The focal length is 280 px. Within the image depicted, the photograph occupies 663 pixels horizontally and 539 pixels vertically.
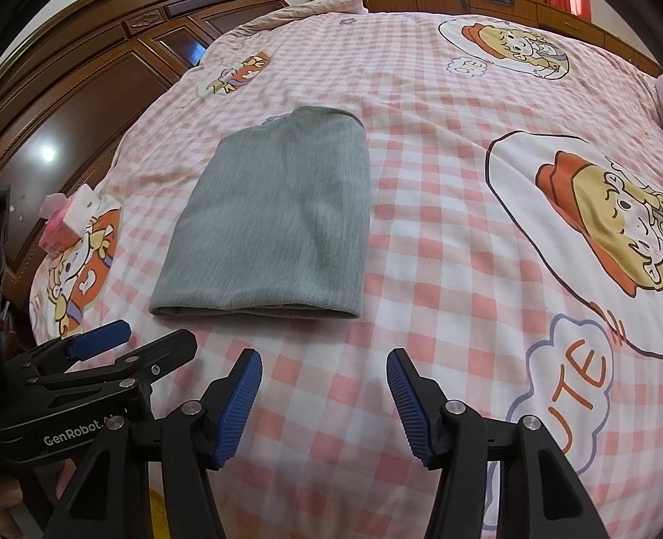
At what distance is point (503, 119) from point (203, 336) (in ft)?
1.309

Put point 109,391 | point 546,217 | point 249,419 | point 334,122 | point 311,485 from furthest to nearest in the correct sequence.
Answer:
1. point 334,122
2. point 546,217
3. point 249,419
4. point 311,485
5. point 109,391

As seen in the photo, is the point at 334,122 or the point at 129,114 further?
the point at 129,114

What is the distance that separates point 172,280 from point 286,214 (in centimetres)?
9.9

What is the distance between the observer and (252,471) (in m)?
0.123

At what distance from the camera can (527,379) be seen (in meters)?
0.118

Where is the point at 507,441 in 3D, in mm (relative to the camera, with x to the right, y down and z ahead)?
(55, 52, 59)

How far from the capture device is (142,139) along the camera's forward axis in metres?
0.469

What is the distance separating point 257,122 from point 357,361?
1.243 ft

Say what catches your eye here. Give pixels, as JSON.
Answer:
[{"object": "pink tissue pack", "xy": [67, 225]}]

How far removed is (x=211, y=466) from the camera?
0.057m

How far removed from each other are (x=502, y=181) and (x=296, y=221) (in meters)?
0.186

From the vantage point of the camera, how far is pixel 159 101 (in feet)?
1.696

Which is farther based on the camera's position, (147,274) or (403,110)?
(403,110)

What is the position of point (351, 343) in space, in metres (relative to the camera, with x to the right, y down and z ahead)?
(0.012, 0.043, 0.157)

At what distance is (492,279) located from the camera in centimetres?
15.8

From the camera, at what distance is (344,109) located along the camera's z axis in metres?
0.328

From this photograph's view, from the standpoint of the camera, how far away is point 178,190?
1.023ft
